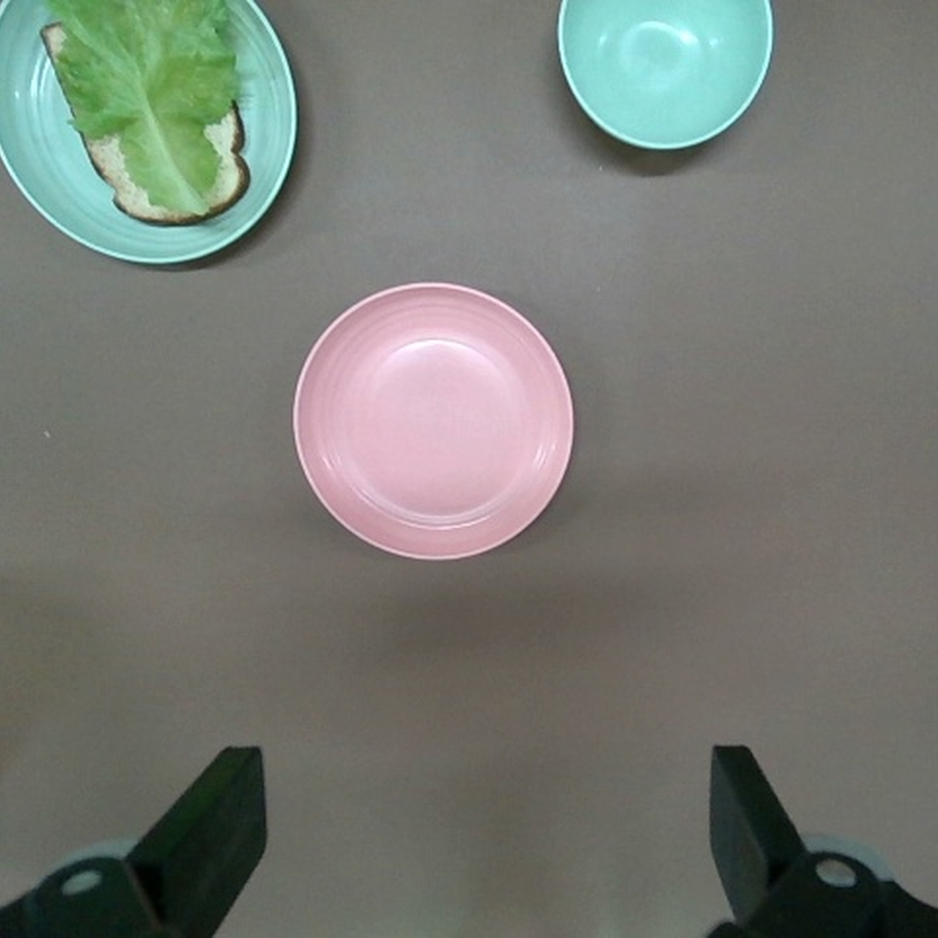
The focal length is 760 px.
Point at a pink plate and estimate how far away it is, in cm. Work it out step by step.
Position in the image: (434, 425)
Opposite edges: (296, 421), (571, 421)
Apparent span = 571 - 296 = 275 px
True span ≈ 19.6 cm
Depth = focal length × true span / apparent span = 760 × 19.6 / 275 = 54.2 cm
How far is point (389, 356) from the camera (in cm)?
54.9
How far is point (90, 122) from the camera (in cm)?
48.2
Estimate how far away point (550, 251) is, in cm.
54.3
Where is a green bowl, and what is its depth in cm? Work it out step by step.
Position in the image: (663, 73)
Opposite edges: (565, 75), (765, 75)
Apparent span = 765 - 565 = 200 px
True span ≈ 12.7 cm
Depth = focal length × true span / apparent span = 760 × 12.7 / 200 = 48.3 cm
